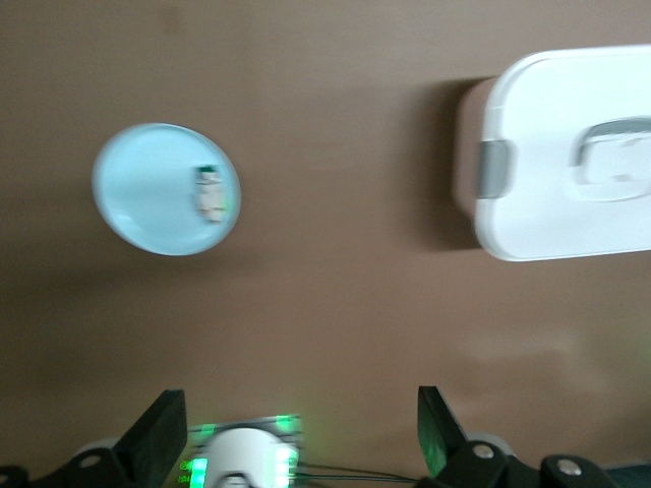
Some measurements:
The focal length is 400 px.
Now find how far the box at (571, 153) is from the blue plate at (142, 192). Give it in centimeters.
Just about 54.5 cm.
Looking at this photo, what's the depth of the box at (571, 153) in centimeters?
It's about 44.3 cm away.
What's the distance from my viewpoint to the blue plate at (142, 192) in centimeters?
Roughly 54.8 cm.
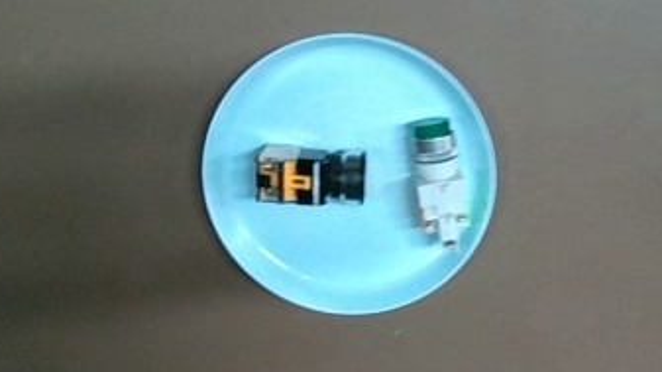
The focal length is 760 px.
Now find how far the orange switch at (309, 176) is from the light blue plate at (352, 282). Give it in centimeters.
Just about 9.2 cm.
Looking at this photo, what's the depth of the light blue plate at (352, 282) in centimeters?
It's about 52.2 cm away.
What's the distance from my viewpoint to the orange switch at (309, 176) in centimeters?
Roughly 46.3 cm.
